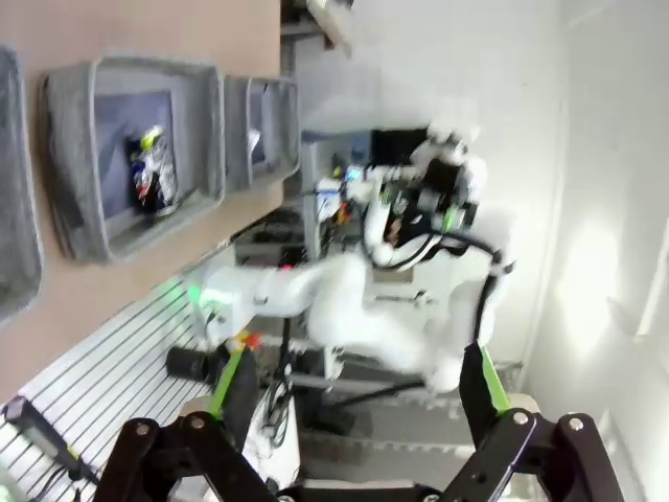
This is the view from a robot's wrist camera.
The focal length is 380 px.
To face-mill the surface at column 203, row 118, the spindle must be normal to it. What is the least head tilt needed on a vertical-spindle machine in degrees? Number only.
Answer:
87
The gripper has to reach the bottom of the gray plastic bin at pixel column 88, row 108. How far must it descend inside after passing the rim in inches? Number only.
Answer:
3.3
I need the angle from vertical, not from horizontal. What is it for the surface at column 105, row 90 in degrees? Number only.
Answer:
74
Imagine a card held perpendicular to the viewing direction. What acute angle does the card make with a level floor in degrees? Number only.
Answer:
78
